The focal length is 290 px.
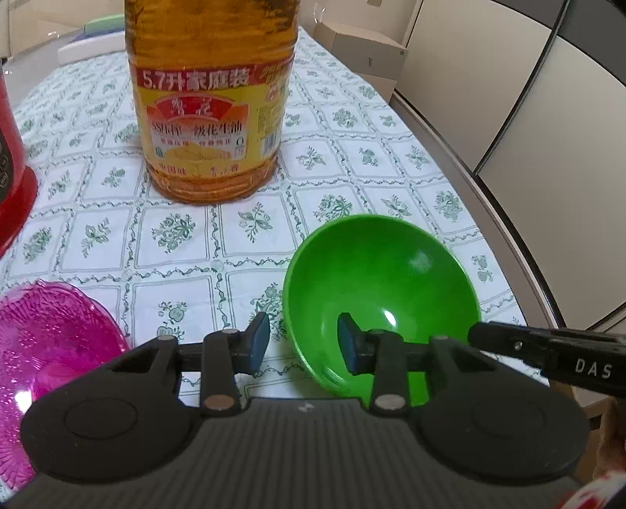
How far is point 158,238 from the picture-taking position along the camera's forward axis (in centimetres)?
26.6

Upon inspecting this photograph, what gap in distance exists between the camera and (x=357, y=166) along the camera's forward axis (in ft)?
1.249

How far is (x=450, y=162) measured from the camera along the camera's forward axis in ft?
4.194

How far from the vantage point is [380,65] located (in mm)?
1247

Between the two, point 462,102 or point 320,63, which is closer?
point 320,63

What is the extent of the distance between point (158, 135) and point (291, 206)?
16.1cm

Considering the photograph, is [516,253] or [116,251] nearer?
[116,251]

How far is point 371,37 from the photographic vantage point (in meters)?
1.176

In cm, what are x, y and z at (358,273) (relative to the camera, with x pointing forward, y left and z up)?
(23.1, -4.2, -2.1)

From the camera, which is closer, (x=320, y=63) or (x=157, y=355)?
(x=157, y=355)

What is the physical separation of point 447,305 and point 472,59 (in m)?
1.399

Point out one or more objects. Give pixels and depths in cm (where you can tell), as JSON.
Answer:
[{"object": "large oil bottle", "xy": [211, 102], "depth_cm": 21.3}, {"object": "green bowl", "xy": [387, 282], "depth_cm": 23.5}, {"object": "pink translucent bowl", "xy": [47, 352]}]

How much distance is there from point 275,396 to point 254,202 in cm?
20.0

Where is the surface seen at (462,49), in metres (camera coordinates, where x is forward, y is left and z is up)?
(1.032, -0.772, 0.974)

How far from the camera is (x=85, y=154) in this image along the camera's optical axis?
1.020ft

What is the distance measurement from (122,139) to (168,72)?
21.7cm

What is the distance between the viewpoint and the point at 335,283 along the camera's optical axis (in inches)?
8.77

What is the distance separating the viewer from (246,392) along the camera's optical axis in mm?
196
